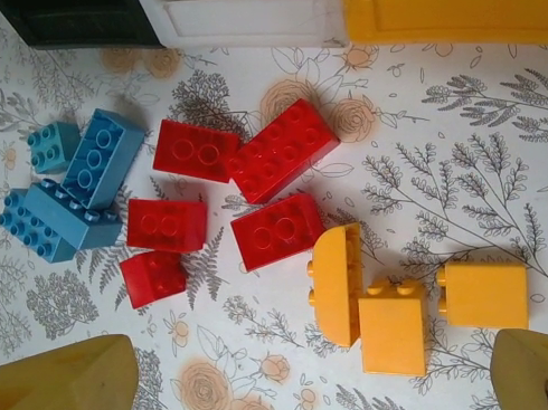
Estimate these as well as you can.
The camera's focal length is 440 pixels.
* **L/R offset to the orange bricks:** right: 4 centimetres
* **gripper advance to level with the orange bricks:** 10 centimetres
